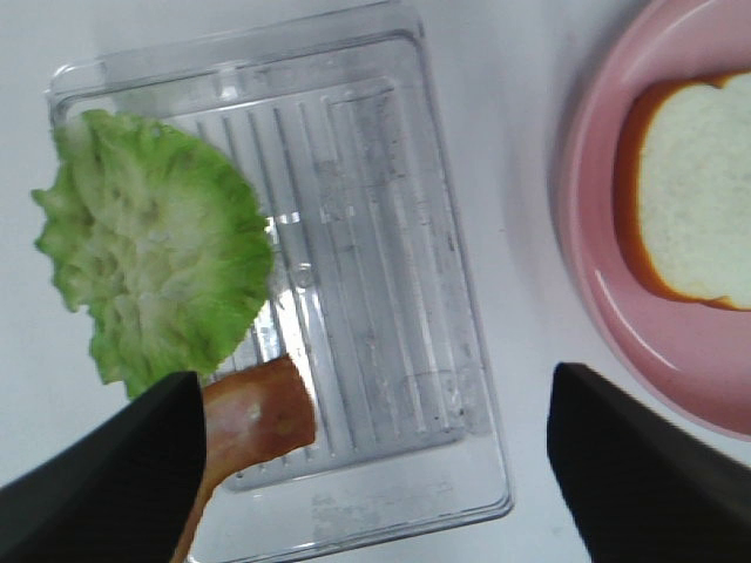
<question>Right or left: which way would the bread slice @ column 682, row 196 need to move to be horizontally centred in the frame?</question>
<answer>left</answer>
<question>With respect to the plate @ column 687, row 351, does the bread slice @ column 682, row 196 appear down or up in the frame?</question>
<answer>up</answer>
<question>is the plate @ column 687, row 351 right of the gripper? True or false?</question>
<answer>true</answer>
